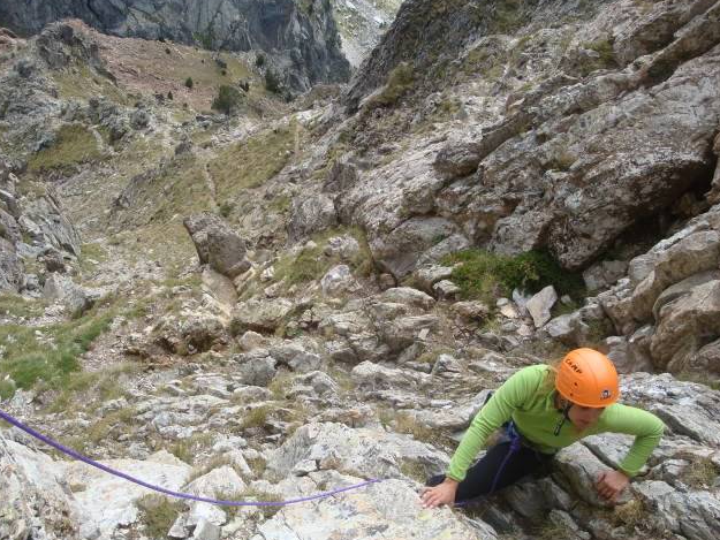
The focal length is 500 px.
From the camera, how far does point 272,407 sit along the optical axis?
776 cm

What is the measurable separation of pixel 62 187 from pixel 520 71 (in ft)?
149

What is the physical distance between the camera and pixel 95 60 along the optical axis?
67.4m

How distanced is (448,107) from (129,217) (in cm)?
2692

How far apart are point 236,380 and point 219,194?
82.7ft

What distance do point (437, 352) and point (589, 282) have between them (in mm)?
3158

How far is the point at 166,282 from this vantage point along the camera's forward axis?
15817mm

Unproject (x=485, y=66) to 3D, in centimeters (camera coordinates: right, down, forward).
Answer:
(593, -968, 2420)

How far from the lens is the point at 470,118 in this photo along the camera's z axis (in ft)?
62.0

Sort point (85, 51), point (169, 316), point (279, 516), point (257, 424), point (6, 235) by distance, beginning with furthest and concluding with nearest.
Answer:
point (85, 51) → point (6, 235) → point (169, 316) → point (257, 424) → point (279, 516)

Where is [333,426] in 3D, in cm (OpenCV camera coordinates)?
(-36, 208, 662)

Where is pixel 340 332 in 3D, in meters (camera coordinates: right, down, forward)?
(-0.44, 1.38, 11.07)

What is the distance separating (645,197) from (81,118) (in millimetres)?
59963

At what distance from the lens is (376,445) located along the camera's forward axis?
19.6 ft

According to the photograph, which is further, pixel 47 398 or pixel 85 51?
pixel 85 51

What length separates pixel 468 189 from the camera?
42.3 ft

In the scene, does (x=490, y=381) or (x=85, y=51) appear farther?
(x=85, y=51)

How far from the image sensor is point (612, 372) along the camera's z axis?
4512 millimetres

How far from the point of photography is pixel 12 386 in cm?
1061

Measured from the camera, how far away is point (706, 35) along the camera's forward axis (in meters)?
10.3

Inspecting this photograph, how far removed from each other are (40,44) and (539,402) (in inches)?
2940

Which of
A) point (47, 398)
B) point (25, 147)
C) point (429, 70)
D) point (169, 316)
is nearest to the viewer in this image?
point (47, 398)
